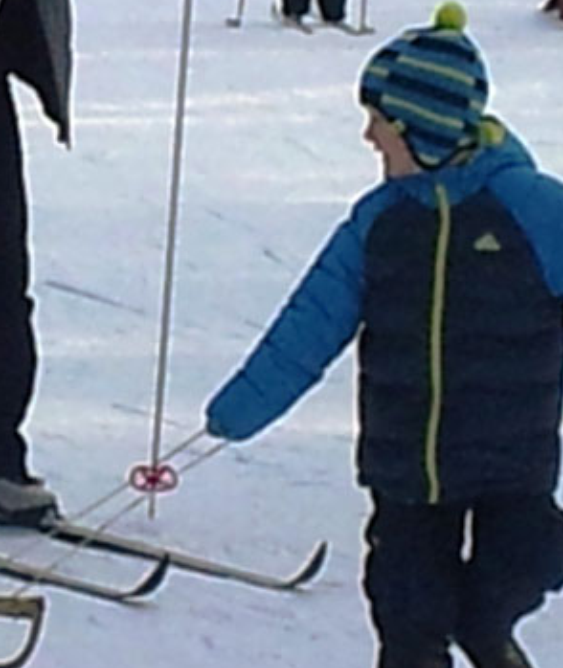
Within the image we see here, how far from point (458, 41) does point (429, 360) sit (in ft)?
1.55

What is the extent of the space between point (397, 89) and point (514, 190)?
0.22m

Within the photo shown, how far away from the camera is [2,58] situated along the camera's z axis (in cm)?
1199

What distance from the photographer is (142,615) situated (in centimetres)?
1130

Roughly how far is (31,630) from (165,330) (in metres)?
2.28

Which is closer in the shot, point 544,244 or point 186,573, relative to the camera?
point 544,244

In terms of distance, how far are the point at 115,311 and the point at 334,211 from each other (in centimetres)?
282

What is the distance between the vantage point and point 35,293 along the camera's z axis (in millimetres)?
17298

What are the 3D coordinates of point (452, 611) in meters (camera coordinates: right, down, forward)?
(0.26, 0.41, 9.31)

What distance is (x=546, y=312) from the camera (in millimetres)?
8992

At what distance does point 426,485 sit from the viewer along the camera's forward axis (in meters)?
9.07

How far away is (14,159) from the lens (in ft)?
39.8

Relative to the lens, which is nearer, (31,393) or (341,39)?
(31,393)

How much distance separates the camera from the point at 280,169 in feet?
69.6

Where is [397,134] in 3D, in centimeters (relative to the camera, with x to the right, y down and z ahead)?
(17, -29, 900)

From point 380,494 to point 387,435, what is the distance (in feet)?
0.53

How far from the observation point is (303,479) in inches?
531

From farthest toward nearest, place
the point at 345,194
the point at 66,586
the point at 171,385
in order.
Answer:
the point at 345,194 > the point at 171,385 > the point at 66,586

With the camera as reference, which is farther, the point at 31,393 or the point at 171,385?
the point at 171,385

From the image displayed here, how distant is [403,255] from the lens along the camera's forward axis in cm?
899

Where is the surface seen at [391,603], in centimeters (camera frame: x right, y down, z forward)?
(16, 40, 929)

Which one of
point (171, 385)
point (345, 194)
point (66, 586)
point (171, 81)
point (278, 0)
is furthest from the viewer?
point (278, 0)

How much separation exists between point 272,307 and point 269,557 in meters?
4.70
